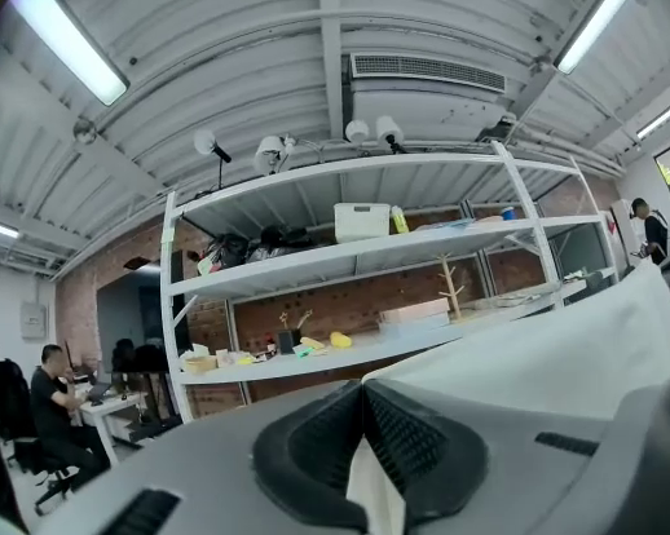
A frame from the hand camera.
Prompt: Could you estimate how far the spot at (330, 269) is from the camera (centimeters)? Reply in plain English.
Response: The estimated depth of the spot at (330, 269) from the camera is 105 cm.

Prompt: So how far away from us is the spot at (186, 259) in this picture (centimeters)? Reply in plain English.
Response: The distance from the camera to the spot at (186, 259) is 154 cm.

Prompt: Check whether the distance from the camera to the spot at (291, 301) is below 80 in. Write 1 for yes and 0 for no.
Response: 1

